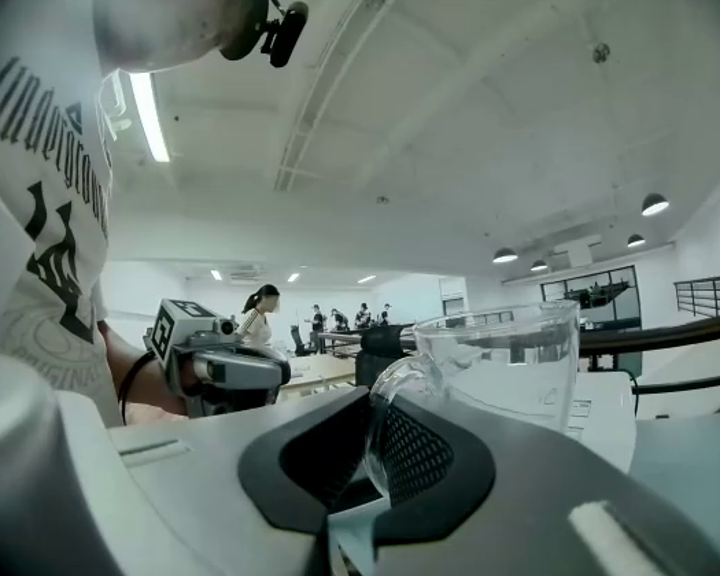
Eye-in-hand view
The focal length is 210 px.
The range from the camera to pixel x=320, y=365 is 2.04 m.
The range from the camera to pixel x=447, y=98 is 1.85 m.
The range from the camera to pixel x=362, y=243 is 3.89 m.
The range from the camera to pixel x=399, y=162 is 2.95 m.
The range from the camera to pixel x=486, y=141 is 2.42 m.
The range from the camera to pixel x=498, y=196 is 3.57 m.
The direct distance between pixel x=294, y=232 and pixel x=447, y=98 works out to 2.97 m.
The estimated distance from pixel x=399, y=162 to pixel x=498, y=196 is 2.34 m.
